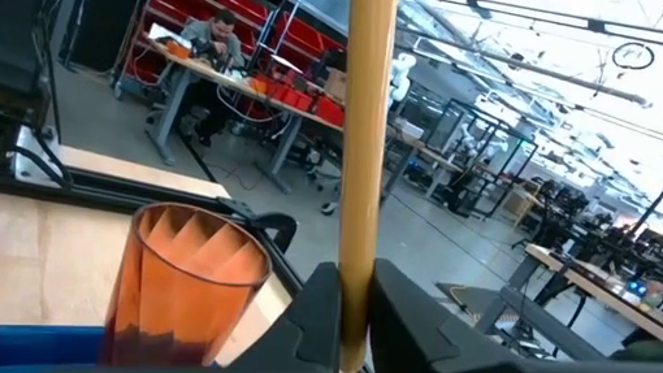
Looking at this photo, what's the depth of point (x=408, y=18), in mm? Roughly 5692 millimeters.
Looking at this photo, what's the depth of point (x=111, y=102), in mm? Roughly 3748 millimeters.
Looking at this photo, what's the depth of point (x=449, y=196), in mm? Roughly 5770 millimeters.
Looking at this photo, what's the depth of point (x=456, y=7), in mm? Roughly 5554 millimeters.
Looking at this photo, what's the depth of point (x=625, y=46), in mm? Roughly 4822 millimeters.
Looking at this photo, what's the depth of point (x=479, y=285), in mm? Roughly 4294 millimeters.
